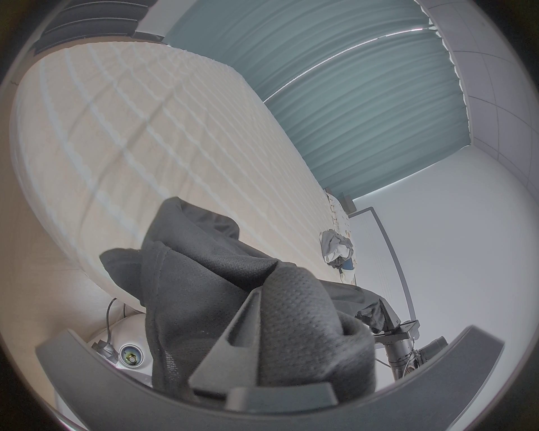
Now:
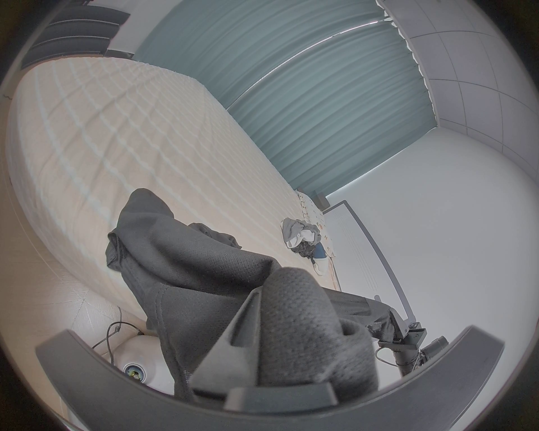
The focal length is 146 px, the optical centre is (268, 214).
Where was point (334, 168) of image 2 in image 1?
[365, 173]
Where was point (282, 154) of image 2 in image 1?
[315, 153]
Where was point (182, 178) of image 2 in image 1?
[251, 207]
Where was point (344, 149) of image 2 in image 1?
[377, 155]
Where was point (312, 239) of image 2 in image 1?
[347, 255]
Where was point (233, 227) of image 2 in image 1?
[292, 252]
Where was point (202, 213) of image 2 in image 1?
[271, 244]
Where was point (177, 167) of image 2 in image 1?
[245, 193]
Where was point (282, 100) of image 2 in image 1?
[322, 97]
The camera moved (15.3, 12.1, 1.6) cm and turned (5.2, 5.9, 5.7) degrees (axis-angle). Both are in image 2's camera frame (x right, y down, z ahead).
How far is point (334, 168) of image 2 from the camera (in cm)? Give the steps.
Same point in image 1: (365, 173)
Lens distortion: too large to triangulate
Depth by eye ≈ 179.9 cm
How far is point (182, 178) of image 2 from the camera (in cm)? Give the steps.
Same point in image 1: (251, 207)
Lens distortion: too large to triangulate
Depth by eye ≈ 35.8 cm
